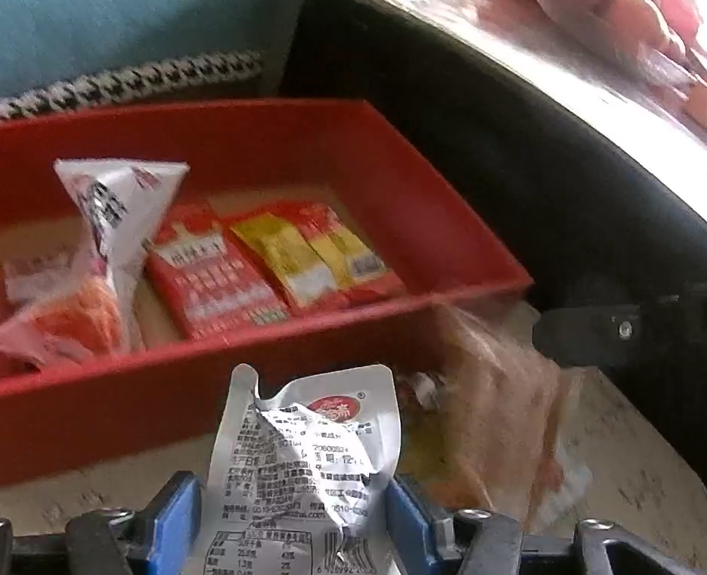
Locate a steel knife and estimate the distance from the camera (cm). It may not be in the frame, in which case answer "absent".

absent

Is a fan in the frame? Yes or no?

No

the red packet at pixel 206,276 or pixel 524,211 nearer to camera
Reply in plain English. It may not be in the frame, in which case answer "absent".

Looking at the red packet at pixel 206,276 and pixel 524,211, what sits nearer the lens is the red packet at pixel 206,276.

Give a pixel on a crumpled silver snack packet, and its distance along the optical axis in cm. It may not be in the frame, in which case answer "absent".

296,473, 13.2 centimeters

At which pixel can you see a white-and-orange packet, and how far away, in cm? It may not be in the frame, in which case answer "absent".

108,252, 25.2 centimeters

what is distance between pixel 650,157 and the open red box at pixel 176,411
Reply in plain English. It may not be in the frame, in which case answer "absent".

The distance from pixel 650,157 to the open red box at pixel 176,411 is 32.1 centimeters.

